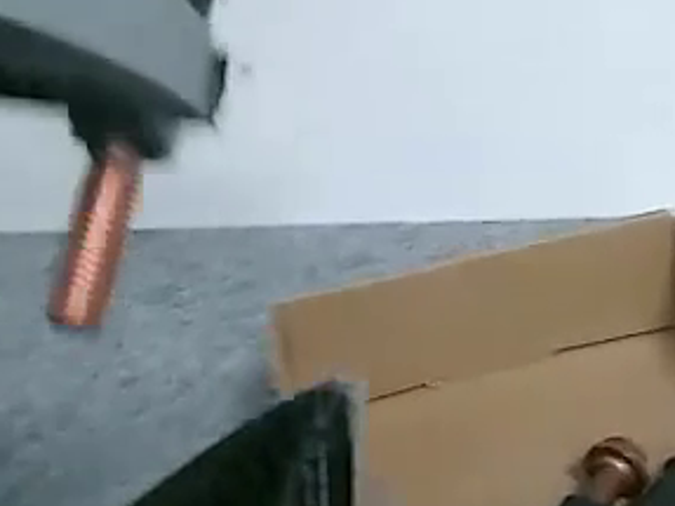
Would taping a card over the right half of the image leave the copper-coloured bolt at (x=612, y=469) mostly uncovered?

no

In a 1x2 grid whose cells are indexed by increasing x, which cell contains the cardboard box at (x=497, y=363), column 1 or column 0?

column 1

